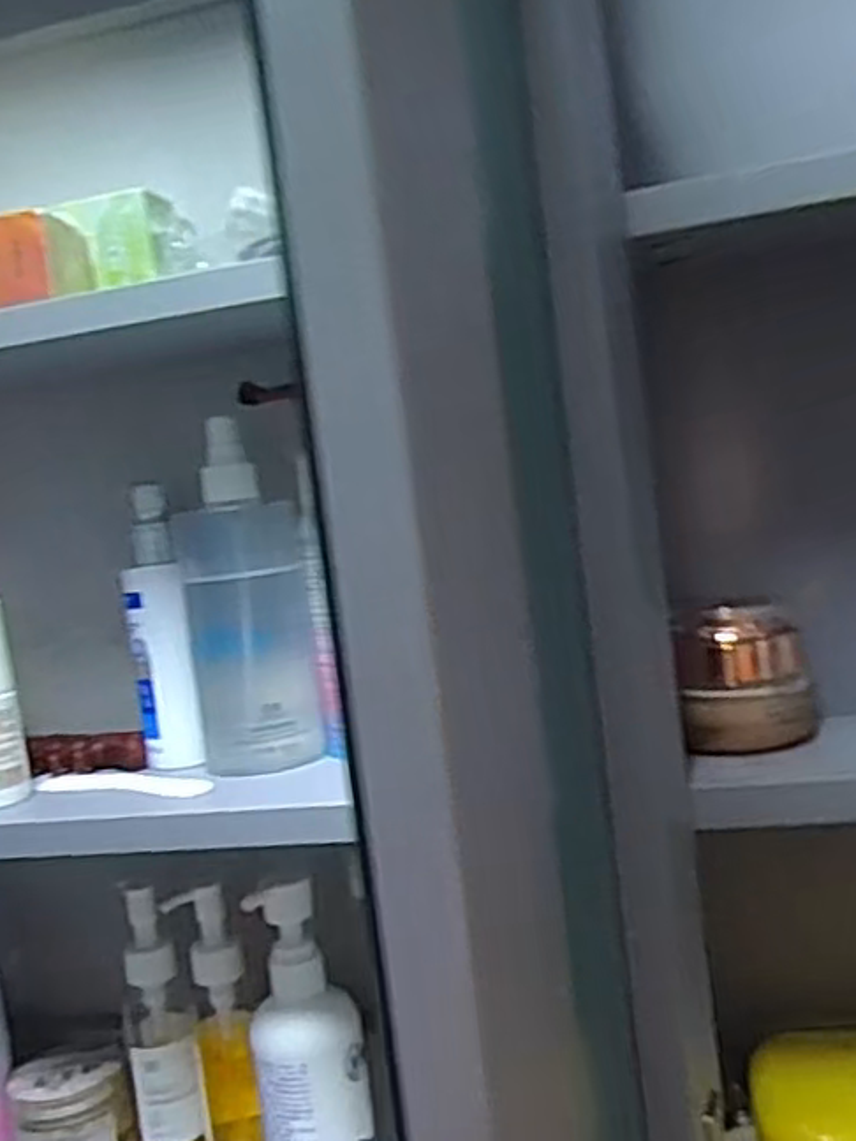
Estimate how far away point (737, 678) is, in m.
0.462
